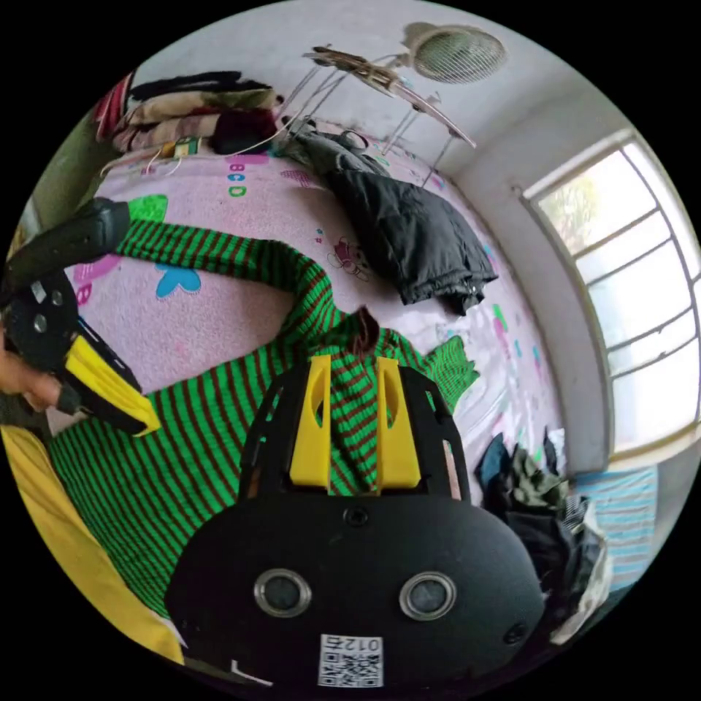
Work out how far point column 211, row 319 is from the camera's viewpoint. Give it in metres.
0.237
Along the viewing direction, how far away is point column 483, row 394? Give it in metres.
0.483
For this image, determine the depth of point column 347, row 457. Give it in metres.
0.262
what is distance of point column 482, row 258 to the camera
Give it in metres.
0.615
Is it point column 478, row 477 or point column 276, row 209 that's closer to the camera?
point column 276, row 209
